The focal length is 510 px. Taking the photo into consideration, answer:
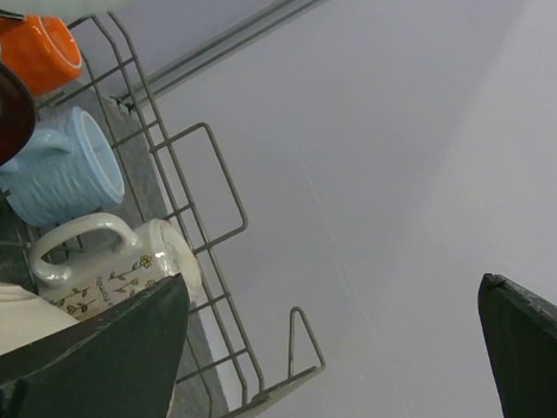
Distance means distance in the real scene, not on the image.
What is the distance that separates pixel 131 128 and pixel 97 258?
467mm

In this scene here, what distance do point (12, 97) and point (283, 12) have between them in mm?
676

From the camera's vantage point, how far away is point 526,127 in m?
0.724

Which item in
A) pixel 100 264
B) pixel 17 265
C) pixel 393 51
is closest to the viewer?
pixel 100 264

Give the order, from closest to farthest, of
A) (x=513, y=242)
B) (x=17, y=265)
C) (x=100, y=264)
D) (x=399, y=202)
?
1. (x=100, y=264)
2. (x=17, y=265)
3. (x=513, y=242)
4. (x=399, y=202)

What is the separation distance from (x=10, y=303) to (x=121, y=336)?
0.468 feet

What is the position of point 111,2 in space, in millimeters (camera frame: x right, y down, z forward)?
(-105, -131, 344)

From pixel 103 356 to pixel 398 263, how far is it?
679mm

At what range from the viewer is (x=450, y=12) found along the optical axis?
31.92 inches

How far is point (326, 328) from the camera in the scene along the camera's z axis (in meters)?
0.757

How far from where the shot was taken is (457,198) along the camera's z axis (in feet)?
2.410

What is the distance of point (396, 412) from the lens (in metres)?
0.692

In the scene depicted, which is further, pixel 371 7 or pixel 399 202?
pixel 371 7

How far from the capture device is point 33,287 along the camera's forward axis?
1.633ft

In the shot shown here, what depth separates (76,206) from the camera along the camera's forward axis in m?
0.506

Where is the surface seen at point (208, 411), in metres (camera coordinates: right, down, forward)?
(-0.093, 0.275, 0.700)

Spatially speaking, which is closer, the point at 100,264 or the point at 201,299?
the point at 100,264

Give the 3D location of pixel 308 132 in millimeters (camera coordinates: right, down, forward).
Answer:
(51, -125, 848)

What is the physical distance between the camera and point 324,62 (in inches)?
34.21

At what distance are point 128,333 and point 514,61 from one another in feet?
2.609

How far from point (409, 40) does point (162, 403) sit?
80.3 centimetres

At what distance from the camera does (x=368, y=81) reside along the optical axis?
0.833 meters

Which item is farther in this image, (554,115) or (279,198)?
(279,198)
